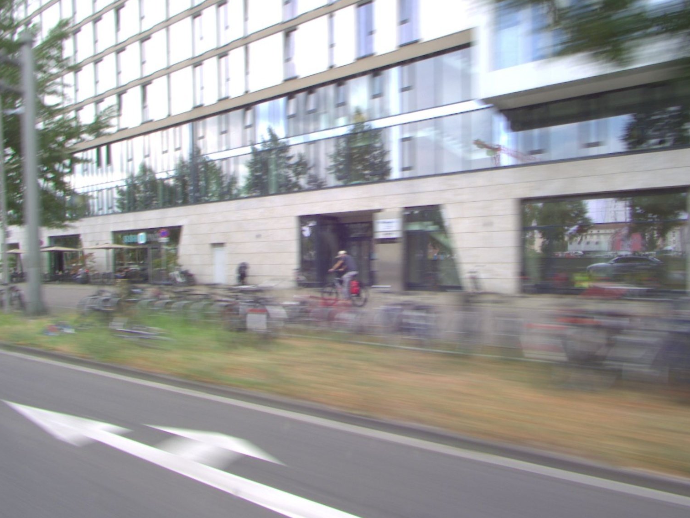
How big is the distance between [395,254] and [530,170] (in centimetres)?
628

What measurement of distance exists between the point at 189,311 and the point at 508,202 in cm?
1282

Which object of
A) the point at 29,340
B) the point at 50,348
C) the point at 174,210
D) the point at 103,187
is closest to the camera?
the point at 50,348

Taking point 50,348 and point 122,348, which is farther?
point 50,348

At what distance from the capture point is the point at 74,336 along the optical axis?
8.29 meters

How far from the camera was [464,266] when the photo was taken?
1853cm

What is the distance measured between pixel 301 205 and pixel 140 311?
561 inches

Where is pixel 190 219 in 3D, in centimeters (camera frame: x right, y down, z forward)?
(-970, -237, 2840)

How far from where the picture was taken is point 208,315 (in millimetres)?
9873

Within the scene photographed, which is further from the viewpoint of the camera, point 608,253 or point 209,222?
point 209,222

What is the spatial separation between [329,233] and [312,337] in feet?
60.6

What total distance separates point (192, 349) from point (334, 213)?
16.1 m

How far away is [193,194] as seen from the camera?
28594 millimetres

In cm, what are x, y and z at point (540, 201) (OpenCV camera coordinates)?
(761, -217, 1734)

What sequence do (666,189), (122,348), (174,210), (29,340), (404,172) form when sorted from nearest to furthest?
1. (122,348)
2. (29,340)
3. (666,189)
4. (404,172)
5. (174,210)

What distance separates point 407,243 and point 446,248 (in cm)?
209

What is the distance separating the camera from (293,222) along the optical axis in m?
23.7

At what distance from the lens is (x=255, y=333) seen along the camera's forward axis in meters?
8.64

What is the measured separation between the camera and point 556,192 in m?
16.6

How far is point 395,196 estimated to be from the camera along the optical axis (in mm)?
20279

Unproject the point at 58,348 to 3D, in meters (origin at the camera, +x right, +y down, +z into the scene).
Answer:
(-5.05, 1.53, 7.98)

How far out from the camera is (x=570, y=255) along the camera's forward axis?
23764mm
